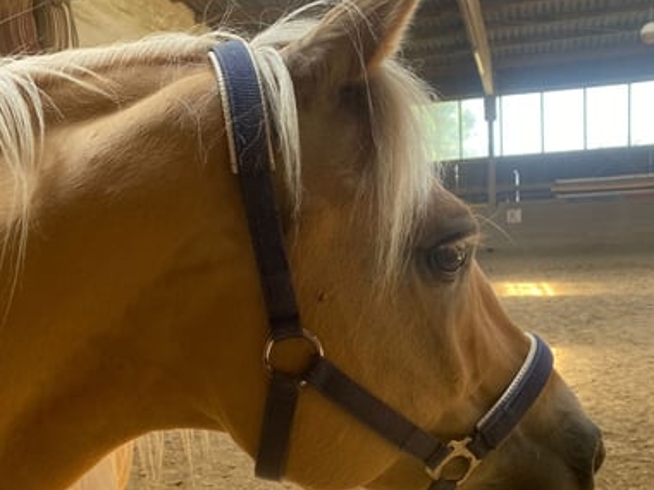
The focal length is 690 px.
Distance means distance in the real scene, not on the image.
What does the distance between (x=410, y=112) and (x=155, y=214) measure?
0.37m

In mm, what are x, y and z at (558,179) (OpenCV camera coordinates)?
(4768, -1282, 14822)

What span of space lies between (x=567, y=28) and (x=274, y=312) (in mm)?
13452

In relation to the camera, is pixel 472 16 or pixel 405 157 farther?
pixel 472 16

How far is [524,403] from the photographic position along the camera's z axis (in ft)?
3.71

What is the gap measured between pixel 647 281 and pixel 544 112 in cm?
767

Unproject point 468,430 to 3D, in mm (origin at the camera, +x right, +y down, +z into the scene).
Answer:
(223, 294, 1067)

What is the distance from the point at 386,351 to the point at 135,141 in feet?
1.38

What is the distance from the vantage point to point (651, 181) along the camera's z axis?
42.3 feet

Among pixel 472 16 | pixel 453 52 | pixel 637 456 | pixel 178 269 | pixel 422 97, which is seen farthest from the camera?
pixel 453 52

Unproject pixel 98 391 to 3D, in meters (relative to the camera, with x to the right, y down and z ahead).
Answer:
(-0.28, 0.18, 0.83)

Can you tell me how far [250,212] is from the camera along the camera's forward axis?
33.1 inches

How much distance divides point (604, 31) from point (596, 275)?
622 cm

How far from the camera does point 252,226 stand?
2.76ft

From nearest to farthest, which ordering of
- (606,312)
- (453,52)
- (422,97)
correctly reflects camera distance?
(422,97), (606,312), (453,52)

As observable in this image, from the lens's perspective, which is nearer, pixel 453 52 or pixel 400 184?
pixel 400 184

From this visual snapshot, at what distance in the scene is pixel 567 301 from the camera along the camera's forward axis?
7277 millimetres

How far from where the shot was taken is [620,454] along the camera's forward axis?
3.74 meters

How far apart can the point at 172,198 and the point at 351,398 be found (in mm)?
350

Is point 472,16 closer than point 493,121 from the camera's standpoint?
Yes

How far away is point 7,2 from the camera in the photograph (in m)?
6.40

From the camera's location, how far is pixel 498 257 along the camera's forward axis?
37.1ft

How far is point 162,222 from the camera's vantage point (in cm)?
83
